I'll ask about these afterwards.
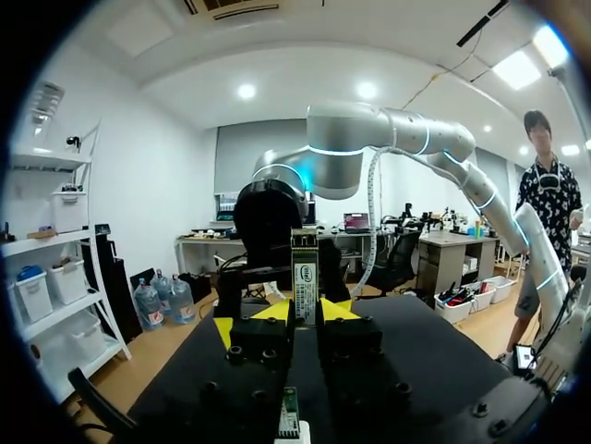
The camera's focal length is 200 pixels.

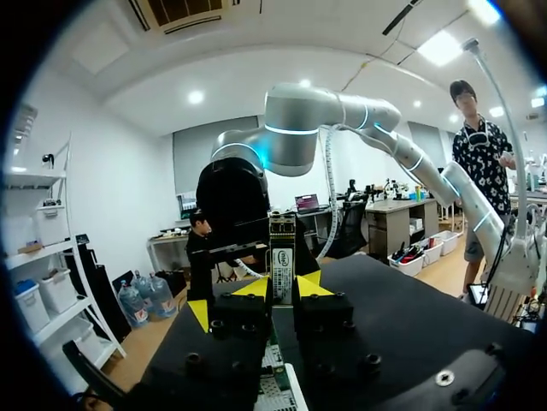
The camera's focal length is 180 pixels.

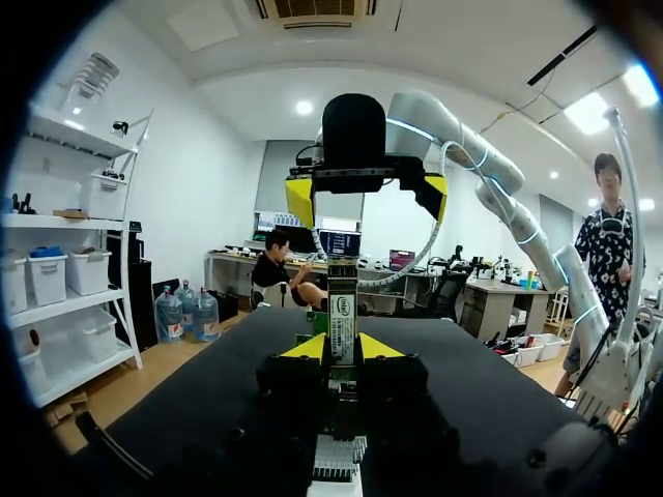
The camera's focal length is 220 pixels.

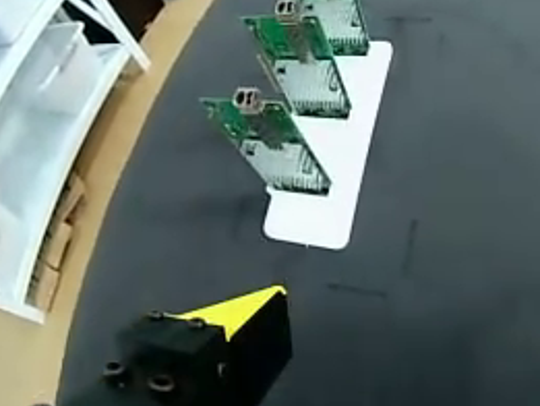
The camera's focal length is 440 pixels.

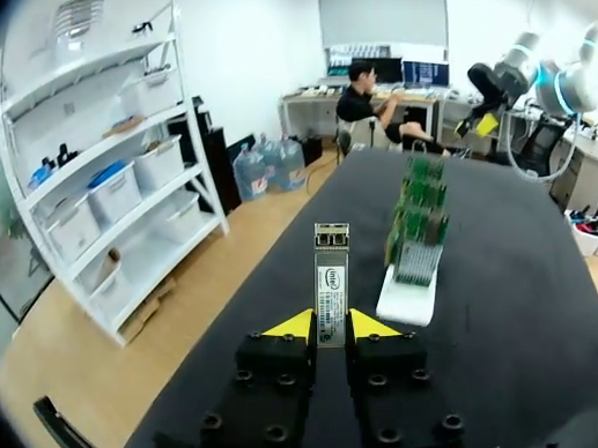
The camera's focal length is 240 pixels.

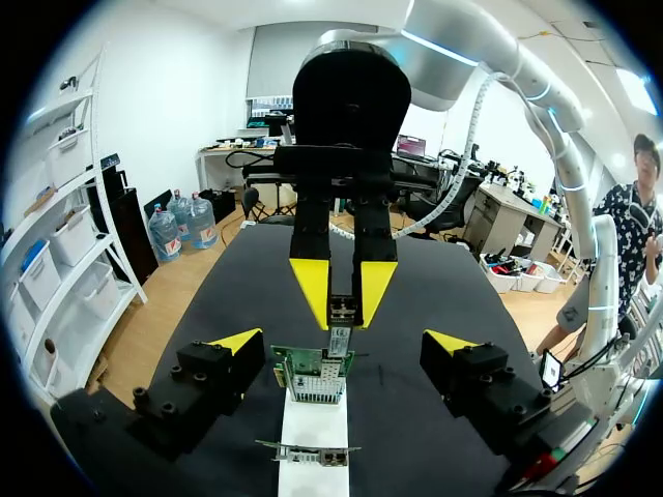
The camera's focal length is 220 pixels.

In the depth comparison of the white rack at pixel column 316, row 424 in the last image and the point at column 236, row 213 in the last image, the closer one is the white rack at pixel column 316, row 424 in the last image.
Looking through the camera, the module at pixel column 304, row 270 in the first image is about 10.5 centimeters away.
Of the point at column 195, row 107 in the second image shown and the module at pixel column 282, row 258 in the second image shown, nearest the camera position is the module at pixel column 282, row 258 in the second image shown.
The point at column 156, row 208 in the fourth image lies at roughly 47.1 centimeters from the camera.
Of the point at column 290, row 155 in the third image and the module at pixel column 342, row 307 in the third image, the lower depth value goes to the module at pixel column 342, row 307 in the third image.
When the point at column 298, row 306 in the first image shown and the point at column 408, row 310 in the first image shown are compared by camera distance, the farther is the point at column 408, row 310 in the first image shown.
